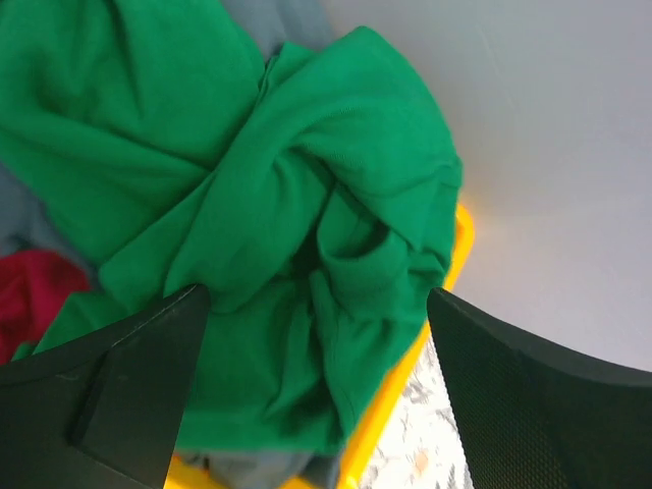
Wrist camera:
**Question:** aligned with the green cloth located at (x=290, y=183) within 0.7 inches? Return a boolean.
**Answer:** False

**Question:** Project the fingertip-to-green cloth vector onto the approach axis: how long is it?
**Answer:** Around 1.2 inches to go.

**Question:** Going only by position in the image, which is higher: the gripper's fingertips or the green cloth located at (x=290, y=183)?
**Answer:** The green cloth located at (x=290, y=183) is higher in the image.

